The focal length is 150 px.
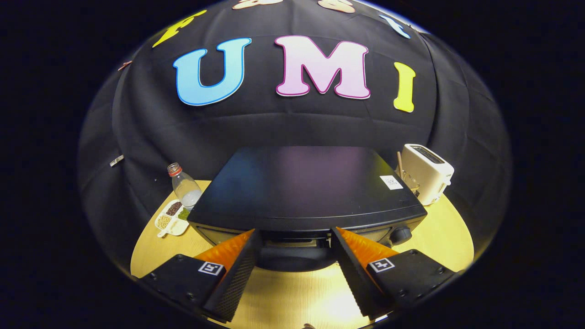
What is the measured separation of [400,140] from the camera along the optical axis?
637mm

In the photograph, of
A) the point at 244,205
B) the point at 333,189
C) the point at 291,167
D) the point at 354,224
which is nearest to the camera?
the point at 354,224

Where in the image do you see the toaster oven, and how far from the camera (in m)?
(304, 187), 0.206 m

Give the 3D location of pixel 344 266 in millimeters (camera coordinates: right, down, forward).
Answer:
(37, 86, 89)

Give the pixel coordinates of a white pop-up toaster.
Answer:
[427,172]

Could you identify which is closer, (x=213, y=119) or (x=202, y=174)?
(x=213, y=119)

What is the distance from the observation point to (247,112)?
495mm

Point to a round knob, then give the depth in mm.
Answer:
(401, 235), 156 mm

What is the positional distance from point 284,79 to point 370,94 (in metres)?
0.35

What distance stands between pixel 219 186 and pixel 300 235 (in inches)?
5.67

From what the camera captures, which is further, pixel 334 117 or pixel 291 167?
pixel 334 117

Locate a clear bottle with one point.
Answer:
(185, 186)

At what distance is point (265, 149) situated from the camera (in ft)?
1.08

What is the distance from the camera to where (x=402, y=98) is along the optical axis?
500mm

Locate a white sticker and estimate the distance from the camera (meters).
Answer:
(391, 182), 0.211 meters

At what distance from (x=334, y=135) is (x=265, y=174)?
444 millimetres

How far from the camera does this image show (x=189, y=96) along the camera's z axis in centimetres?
40.5

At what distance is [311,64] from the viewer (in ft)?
1.34

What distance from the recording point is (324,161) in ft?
0.90

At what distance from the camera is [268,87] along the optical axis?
1.484ft

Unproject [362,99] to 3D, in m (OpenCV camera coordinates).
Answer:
(0.268, -0.333, 0.504)

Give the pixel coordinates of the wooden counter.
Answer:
[450,237]

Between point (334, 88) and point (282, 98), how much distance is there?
0.661 feet
